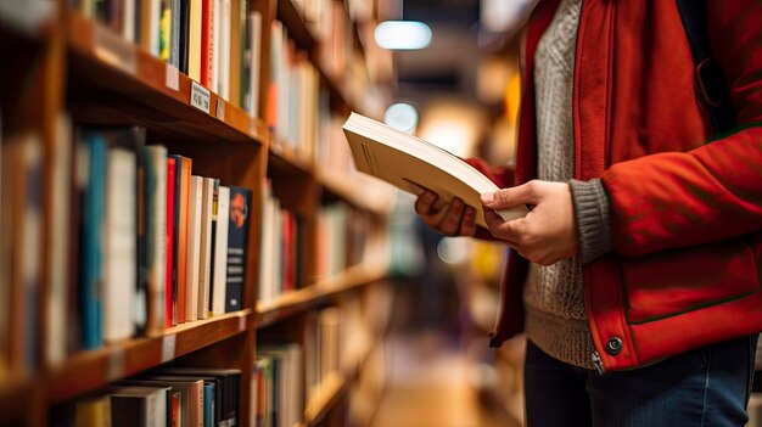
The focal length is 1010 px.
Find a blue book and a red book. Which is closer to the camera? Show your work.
Blue book: pixel (93, 237), depth ≈ 92.7 cm
Red book: pixel (169, 249), depth ≈ 112.9 cm
Comparison: 92.7 < 112.9
Closer to the camera: blue book
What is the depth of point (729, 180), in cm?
99.2
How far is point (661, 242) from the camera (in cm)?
100.7
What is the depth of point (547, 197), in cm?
103.9
